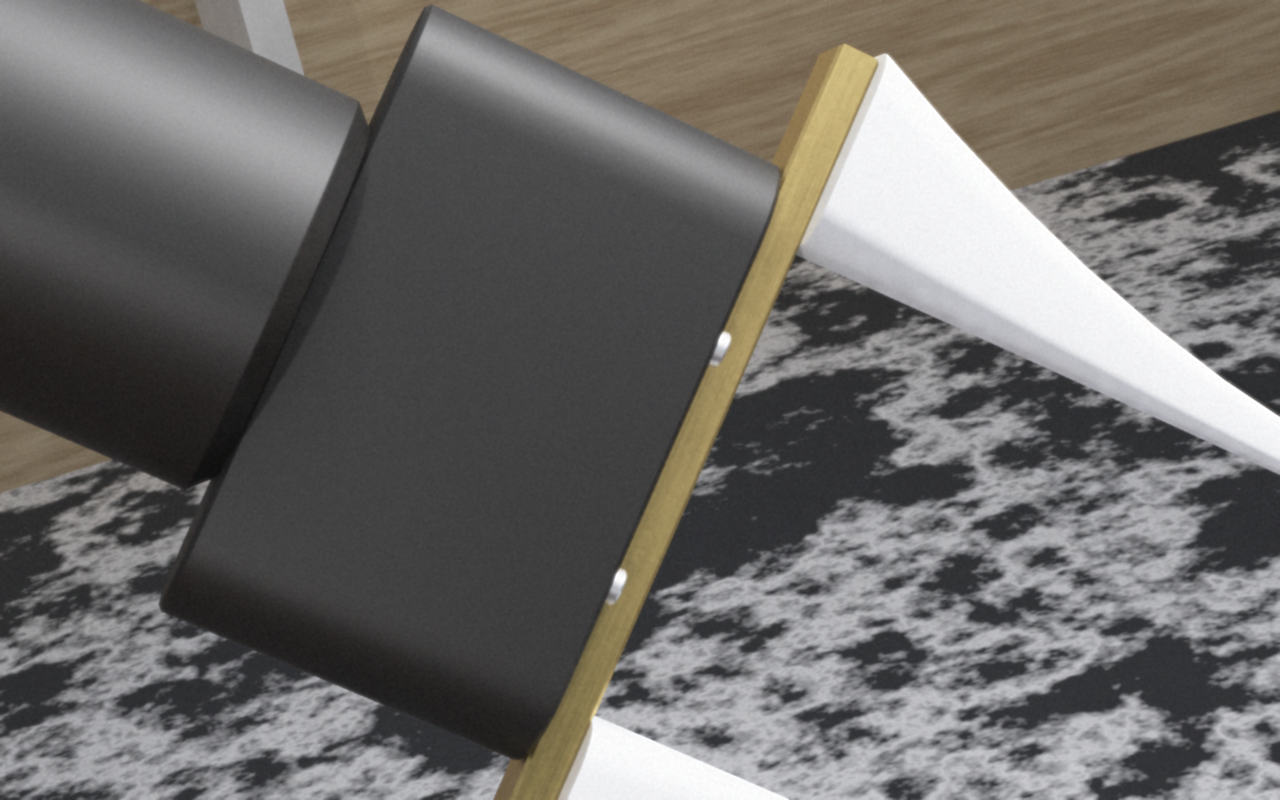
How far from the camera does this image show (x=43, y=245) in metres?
0.33

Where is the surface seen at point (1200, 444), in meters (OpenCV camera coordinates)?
(0.546, 0.043, 2.693)

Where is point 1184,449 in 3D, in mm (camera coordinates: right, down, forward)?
(530, 48, 2691)

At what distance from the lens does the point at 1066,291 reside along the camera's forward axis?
375mm

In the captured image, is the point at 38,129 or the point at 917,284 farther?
the point at 917,284

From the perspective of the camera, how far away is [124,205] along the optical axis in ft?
1.09

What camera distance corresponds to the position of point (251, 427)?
0.35 meters

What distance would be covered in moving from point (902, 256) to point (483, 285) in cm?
5.7

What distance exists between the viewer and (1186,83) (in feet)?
12.01

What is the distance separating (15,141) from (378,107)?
0.186ft

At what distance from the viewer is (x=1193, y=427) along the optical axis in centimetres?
38.2

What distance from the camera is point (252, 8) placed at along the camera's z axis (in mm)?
2705

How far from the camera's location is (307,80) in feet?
1.17

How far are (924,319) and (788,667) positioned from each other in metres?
0.89

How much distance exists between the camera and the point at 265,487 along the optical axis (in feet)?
1.15

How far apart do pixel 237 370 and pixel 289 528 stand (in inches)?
0.99

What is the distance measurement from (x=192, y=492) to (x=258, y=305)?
2.99 metres

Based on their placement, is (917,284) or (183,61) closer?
(183,61)

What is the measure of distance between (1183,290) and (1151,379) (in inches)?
110.17

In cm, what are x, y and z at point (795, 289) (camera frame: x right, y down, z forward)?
(19.5, -13.9, 346.6)
